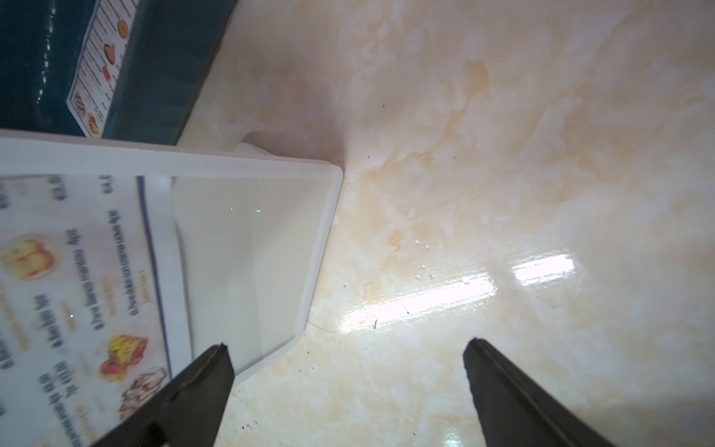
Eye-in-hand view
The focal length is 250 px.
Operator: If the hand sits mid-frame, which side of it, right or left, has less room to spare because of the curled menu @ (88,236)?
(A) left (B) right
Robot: A
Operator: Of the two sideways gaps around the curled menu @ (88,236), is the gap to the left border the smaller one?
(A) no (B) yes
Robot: B
